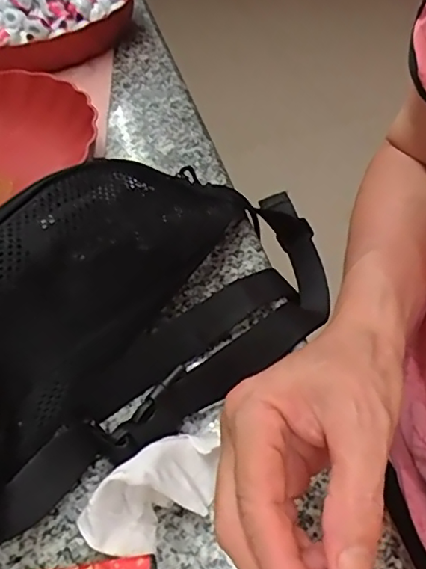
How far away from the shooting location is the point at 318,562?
0.670 feet

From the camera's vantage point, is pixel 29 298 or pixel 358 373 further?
pixel 29 298

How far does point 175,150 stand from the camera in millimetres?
513

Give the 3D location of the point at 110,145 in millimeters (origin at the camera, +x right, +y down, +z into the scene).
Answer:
(-95, -130, 530)

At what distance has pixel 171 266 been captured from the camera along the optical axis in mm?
355

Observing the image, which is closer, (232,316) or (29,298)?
(29,298)

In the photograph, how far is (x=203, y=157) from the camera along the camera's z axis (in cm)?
49.8

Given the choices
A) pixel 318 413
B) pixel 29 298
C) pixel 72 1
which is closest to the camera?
pixel 318 413

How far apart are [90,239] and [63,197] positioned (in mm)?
28

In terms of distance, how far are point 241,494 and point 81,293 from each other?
0.510 ft

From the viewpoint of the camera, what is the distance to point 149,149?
516 millimetres

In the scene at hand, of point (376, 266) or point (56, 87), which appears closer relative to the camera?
point (376, 266)

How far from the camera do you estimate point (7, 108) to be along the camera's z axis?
559 mm

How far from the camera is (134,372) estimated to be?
1.105 ft

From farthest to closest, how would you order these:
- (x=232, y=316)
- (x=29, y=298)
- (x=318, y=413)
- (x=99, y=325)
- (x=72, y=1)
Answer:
(x=72, y=1) > (x=232, y=316) > (x=99, y=325) > (x=29, y=298) > (x=318, y=413)

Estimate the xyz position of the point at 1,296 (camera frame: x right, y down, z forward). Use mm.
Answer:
(-99, 6, 271)

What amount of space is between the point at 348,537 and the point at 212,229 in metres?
0.24

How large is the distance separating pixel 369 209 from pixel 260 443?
20.3cm

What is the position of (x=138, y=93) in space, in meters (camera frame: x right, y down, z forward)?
(-0.078, -0.202, 0.594)

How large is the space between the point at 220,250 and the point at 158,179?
0.07 meters

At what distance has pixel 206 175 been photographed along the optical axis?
0.48m

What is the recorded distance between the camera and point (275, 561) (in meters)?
0.19

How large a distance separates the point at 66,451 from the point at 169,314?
119 mm
